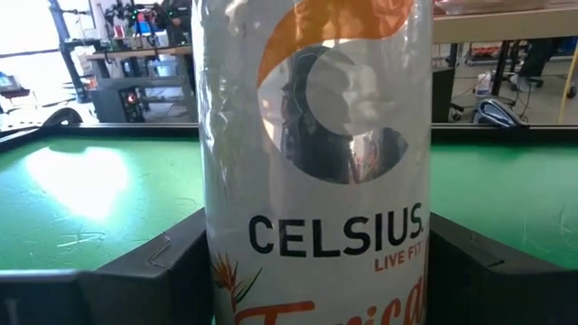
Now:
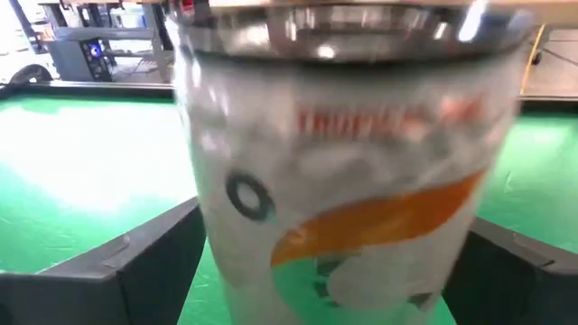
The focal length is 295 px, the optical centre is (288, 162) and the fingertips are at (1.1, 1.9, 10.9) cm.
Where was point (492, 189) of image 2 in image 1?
[543, 230]
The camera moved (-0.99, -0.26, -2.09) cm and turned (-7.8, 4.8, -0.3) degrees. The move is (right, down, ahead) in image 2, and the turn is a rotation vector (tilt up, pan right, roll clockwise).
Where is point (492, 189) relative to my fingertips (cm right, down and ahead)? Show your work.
Match in image 1: (543, 230)
Lens distortion: small
Without the rotation = (543, 230) rotated by (7.8, -4.8, 0.3) degrees = (498, 187)
Disparity in x = 498 − 492 = 6 px, too small to triangulate
Estimated depth ≈ 24.8 cm
Right of the camera ≈ 17.4 cm
Down from the camera ≈ 2.3 cm
From the fingertips = (right, down, depth) − fingertips = (17.4, 2.3, 24.8) − (1.1, 1.9, 10.9) = (16.3, 0.4, 13.9) cm
Is that point where the fingertips would close? no
